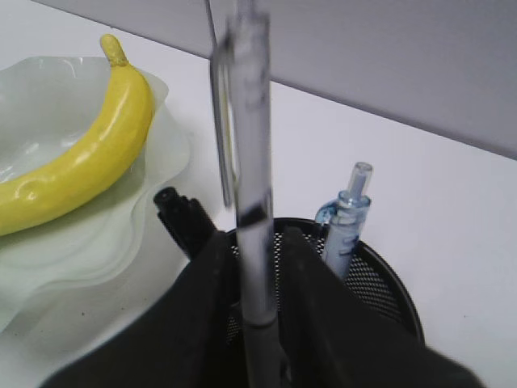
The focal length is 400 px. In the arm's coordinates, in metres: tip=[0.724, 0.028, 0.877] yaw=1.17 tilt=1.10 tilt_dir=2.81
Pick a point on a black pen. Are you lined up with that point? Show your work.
Black pen: pixel (182, 211)
Where the gripper would land if lowered vertically: (256, 262)
Offset right in the picture ~ -0.023 m
Offset up in the picture ~ 0.015 m
Picture right, in the arm's axes = (cos(yaw), sin(yaw)) = (cos(1.17), sin(1.17)) = (0.390, 0.921)
Picture up, in the arm's axes = (-sin(yaw), cos(yaw)) = (-0.921, 0.390)
Move = offset right * picture right + offset up * picture up = -0.023 * (0.390, 0.921) + 0.015 * (-0.921, 0.390) = (-0.023, -0.015) m
New position = tip + move = (0.724, 0.028) + (-0.023, -0.015) = (0.701, 0.013) m
Length of the move = sqrt((-0.023)**2 + (-0.015)**2) = 0.027 m
Lined up (within 0.02 m)? 0.027 >= 0.02, so no
